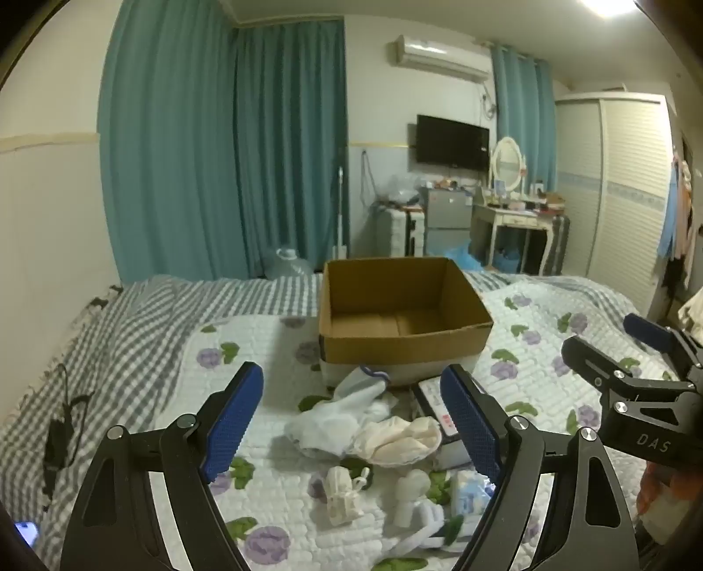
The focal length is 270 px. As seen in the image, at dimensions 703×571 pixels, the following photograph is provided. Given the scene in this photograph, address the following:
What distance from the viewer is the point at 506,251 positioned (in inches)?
86.63

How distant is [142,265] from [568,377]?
1284 mm

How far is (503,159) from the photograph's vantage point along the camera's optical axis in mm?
2026

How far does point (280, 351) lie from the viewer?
1.339ft

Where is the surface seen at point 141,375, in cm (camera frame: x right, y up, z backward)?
(-30.1, -11.7, -29.6)

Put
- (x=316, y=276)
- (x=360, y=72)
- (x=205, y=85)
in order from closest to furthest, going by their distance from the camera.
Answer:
(x=316, y=276) < (x=205, y=85) < (x=360, y=72)

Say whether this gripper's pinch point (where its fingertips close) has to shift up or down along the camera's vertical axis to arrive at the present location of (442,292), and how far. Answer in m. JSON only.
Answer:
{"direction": "up", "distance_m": 0.040}

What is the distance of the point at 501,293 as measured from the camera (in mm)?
547

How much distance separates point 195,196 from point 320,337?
1381mm

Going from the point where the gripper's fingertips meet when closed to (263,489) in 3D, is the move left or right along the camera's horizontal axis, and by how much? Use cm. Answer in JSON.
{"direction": "left", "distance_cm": 8.8}

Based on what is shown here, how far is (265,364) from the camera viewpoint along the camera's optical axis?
1.258 ft

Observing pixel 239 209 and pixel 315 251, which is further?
pixel 315 251

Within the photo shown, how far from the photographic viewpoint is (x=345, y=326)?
18.46 inches

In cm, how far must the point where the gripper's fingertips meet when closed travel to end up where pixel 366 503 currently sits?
18.0

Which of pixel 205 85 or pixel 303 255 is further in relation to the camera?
pixel 303 255

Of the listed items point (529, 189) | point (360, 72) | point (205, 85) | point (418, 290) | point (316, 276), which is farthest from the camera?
point (529, 189)

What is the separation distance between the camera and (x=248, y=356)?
38.9 centimetres

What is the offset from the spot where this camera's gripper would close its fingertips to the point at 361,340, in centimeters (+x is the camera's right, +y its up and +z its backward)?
(1.4, -1.5, -16.2)

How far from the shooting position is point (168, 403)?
28.8 centimetres

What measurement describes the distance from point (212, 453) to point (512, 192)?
279.7cm

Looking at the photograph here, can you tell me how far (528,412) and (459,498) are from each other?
17.4 centimetres

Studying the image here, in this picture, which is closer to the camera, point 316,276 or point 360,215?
point 316,276

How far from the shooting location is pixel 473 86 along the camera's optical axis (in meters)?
1.781

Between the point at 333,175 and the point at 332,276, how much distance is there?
1.949m

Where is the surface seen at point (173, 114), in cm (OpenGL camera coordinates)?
(-83.5, 86.0, -86.7)

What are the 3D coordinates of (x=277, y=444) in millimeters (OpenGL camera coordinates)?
(-83, -173, -272)

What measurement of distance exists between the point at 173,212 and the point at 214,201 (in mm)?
542
